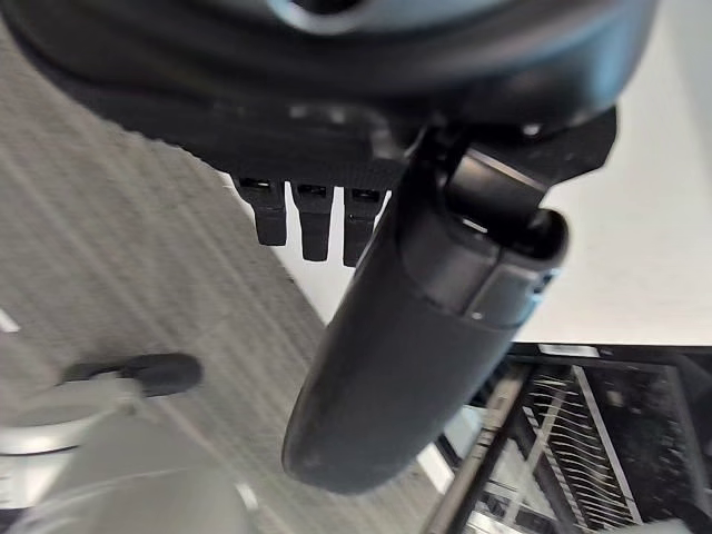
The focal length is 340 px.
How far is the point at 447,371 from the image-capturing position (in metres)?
0.062

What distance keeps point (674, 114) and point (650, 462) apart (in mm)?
478

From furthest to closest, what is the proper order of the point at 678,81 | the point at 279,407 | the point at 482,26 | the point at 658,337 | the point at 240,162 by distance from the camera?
the point at 279,407 → the point at 658,337 → the point at 678,81 → the point at 240,162 → the point at 482,26

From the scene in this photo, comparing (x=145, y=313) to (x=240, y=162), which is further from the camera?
(x=145, y=313)

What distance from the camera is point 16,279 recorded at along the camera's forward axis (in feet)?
1.620

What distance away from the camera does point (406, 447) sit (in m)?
0.075

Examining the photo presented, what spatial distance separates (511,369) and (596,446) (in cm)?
18.0

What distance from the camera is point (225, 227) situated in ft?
2.185

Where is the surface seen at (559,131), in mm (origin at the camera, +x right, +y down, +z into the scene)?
(28, -22, 49)

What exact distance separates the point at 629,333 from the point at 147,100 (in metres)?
0.446

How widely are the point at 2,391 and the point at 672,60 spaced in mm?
809

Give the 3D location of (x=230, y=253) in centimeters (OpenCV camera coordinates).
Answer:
(-27.6, -5.3, 66.6)

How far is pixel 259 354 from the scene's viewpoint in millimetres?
672

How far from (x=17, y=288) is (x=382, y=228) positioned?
26.81 inches

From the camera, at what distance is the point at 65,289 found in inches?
20.62

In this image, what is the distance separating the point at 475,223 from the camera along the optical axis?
5.3cm

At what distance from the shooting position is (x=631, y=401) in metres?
0.423

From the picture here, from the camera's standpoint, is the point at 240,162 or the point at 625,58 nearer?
the point at 625,58

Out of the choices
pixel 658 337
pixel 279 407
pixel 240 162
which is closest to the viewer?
pixel 240 162

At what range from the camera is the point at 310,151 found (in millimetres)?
59

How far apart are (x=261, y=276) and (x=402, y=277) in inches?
26.77

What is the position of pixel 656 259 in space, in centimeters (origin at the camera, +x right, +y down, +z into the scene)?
(25.1, -1.8, 29.4)

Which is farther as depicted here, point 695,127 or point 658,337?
point 658,337
